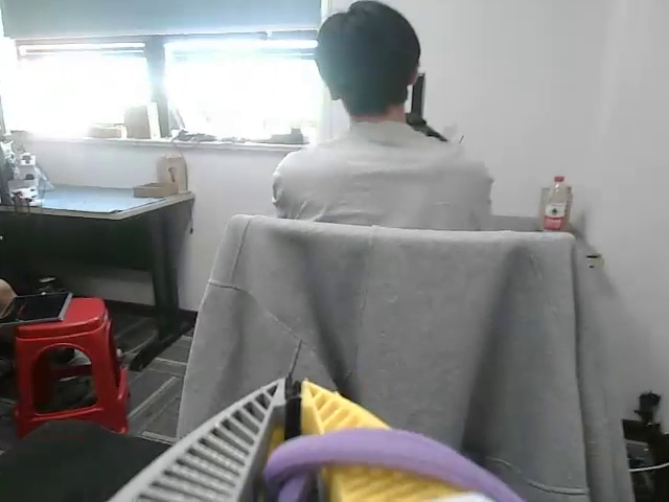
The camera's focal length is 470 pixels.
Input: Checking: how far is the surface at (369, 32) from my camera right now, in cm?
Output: approximately 70.4 cm
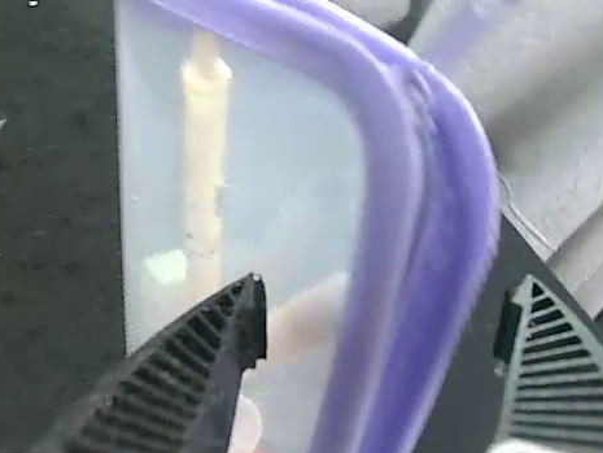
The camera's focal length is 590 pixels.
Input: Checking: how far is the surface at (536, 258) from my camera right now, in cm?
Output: approximately 48.7 cm
